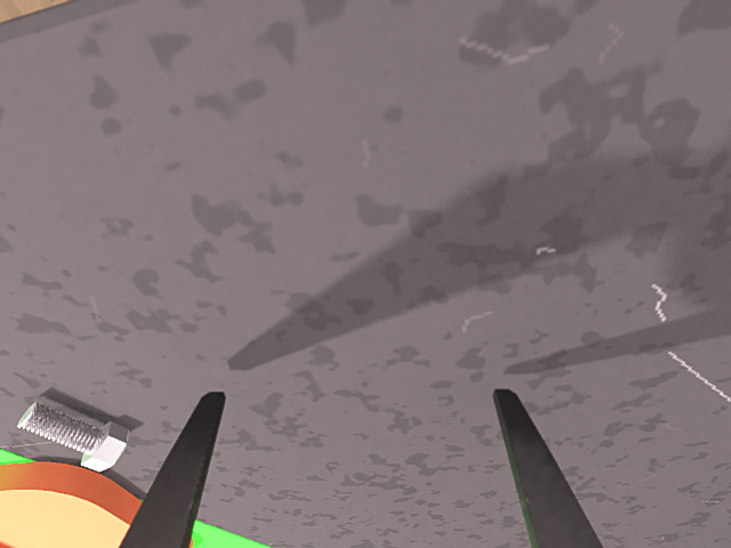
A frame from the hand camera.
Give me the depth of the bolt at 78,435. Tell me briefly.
The bolt at 78,435 appears at a camera distance of 5.2 in.
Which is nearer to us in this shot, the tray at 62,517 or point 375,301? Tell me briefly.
For the tray at 62,517 versus point 375,301, closer to the camera is point 375,301.
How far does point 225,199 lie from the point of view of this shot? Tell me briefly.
The range from the camera to point 225,199 is 3.3 in.
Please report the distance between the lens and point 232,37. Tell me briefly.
Seen from the camera, point 232,37 lies at a depth of 2.6 in.
